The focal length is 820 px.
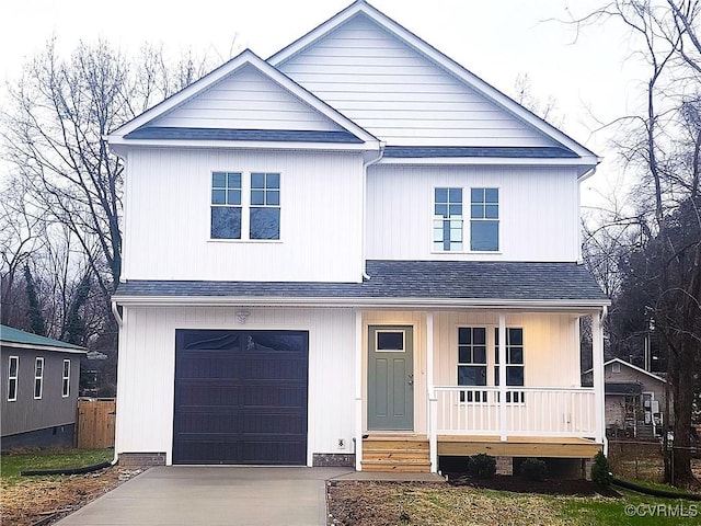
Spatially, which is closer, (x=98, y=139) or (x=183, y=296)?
(x=183, y=296)

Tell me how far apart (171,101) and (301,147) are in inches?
104

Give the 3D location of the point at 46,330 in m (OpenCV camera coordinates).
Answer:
(-15.65, 3.47, 42.41)

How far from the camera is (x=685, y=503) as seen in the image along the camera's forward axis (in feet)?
39.3

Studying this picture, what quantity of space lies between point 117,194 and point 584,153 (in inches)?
791

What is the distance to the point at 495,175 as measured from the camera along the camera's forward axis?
53.8ft

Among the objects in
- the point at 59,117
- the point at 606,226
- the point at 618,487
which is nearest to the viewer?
the point at 618,487

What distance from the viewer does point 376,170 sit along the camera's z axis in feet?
53.9

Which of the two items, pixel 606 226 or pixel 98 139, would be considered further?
pixel 98 139

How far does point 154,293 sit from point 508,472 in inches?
274

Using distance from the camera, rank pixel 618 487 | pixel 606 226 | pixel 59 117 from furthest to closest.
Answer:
pixel 59 117 > pixel 606 226 > pixel 618 487

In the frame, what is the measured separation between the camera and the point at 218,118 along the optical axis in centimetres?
1555

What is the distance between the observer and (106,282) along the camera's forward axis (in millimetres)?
35812

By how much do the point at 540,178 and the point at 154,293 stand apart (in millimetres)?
7807

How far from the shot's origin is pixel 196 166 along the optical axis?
15211mm

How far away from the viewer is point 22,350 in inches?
933

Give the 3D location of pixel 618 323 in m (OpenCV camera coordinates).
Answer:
(12.71, 2.89, 39.09)

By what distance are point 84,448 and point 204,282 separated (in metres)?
13.6

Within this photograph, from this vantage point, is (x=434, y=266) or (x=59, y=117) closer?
(x=434, y=266)

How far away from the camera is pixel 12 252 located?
4003 cm

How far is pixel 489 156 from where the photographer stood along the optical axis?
53.1 feet

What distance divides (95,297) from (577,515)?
3380 cm

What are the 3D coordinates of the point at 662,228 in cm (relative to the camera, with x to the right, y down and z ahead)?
(678, -75, 1792)
